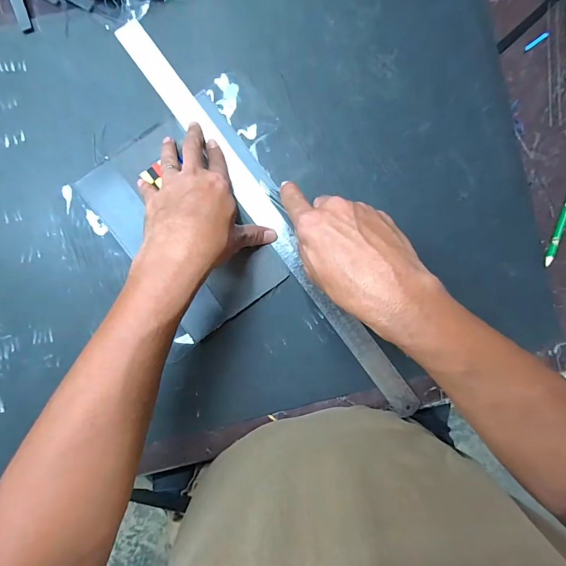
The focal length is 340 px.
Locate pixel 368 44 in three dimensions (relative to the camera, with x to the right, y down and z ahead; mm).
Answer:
(95, -266, 382)

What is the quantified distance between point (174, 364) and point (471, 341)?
288mm

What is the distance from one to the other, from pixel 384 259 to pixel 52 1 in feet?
1.471

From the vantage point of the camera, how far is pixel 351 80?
0.380 metres

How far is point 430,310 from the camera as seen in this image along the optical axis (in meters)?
0.240

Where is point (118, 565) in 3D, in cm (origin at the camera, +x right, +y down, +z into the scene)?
(-54.3, 93.0, 112.8)

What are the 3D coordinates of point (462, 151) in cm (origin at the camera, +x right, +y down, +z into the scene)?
(20.5, -15.0, 39.0)

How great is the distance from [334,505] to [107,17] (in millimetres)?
513

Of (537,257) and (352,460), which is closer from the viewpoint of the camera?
(352,460)

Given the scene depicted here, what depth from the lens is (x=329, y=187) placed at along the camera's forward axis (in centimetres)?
37.6

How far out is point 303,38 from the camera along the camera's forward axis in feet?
1.256

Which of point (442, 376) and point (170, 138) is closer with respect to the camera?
point (442, 376)

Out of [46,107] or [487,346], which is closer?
[487,346]

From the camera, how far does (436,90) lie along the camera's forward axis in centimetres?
38.2

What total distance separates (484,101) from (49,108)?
482 millimetres

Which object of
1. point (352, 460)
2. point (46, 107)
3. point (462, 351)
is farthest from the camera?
point (46, 107)

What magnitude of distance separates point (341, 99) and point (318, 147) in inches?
2.30

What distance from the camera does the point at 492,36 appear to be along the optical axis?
1.294ft

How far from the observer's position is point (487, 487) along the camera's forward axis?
261 mm

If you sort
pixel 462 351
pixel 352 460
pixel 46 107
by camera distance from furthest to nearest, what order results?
pixel 46 107, pixel 352 460, pixel 462 351

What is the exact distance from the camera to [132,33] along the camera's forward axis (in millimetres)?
372

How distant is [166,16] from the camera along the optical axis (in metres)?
0.375

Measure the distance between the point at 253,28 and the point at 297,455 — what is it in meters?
0.446
